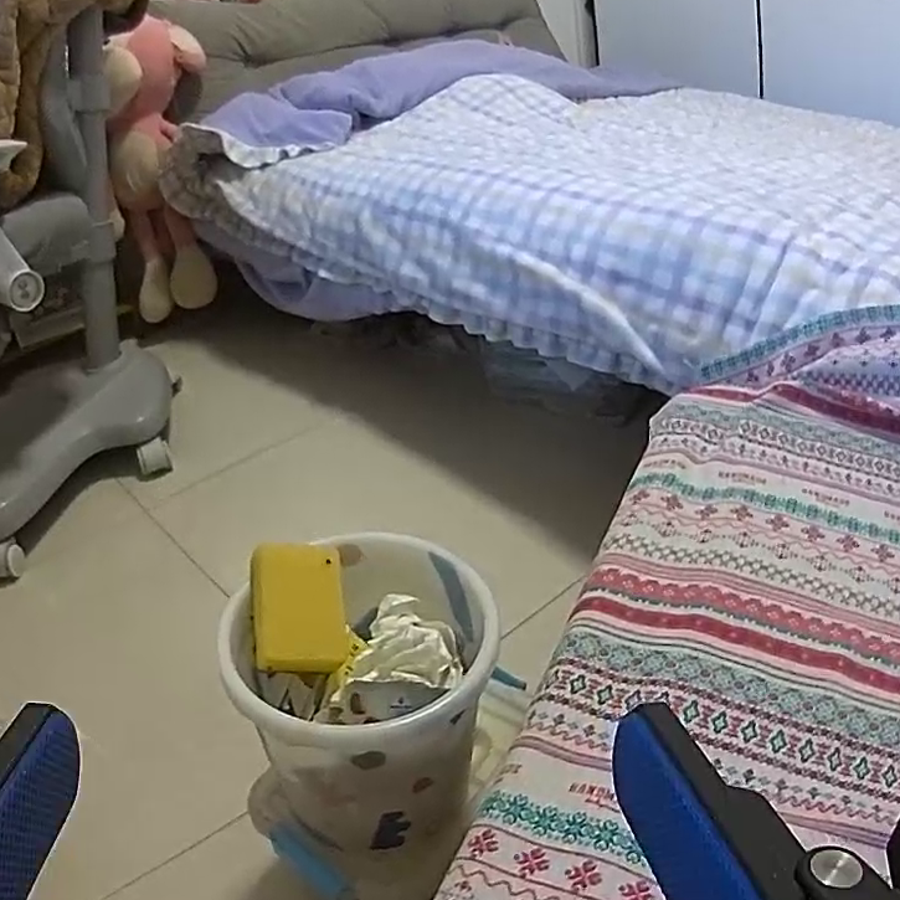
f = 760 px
In the picture, does the path from the yellow sponge at pixel column 301, row 630 to the white trash bin at pixel column 376, row 786 go down or up?
(a) up
(b) down
Answer:
(b)
Does the yellow sponge at pixel column 301, row 630 measure over 4.8 centimetres across?
(a) Yes
(b) No
Answer:
(a)
To place the yellow sponge at pixel column 301, row 630 at the horizontal centre of the image, should we move it left or right?
(a) right
(b) left
Answer:
(a)
